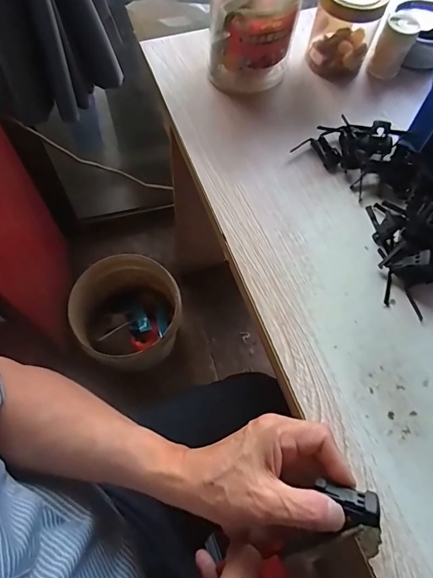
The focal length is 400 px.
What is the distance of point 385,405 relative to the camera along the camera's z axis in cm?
38.9

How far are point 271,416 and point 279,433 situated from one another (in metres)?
0.016

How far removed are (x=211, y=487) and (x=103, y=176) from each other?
1037 millimetres

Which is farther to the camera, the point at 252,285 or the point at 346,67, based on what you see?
the point at 346,67

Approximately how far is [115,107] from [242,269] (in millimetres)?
964

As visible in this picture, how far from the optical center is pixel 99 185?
1.186 metres

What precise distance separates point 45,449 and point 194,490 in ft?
0.457

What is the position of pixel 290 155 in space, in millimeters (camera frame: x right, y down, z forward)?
(95, -173, 506)

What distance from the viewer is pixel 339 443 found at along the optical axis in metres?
0.376

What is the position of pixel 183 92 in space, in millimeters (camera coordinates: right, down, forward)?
(-47, -276, 537)

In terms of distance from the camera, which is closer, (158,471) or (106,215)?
(158,471)

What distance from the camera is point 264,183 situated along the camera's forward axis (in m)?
0.492

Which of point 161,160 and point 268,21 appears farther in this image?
point 161,160

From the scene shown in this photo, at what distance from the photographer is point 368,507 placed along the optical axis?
1.045 feet

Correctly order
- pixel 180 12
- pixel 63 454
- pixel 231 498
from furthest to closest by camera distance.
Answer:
pixel 180 12
pixel 63 454
pixel 231 498

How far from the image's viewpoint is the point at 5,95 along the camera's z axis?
0.931 metres

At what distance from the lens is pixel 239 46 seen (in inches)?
18.60

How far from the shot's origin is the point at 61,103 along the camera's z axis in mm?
631

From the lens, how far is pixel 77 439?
353 mm

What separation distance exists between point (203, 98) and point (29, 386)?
418mm

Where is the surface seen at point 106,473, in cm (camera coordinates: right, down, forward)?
(-9.3, 15.3, 35.3)

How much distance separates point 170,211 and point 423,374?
99.2 cm

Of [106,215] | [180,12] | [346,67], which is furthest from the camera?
[106,215]
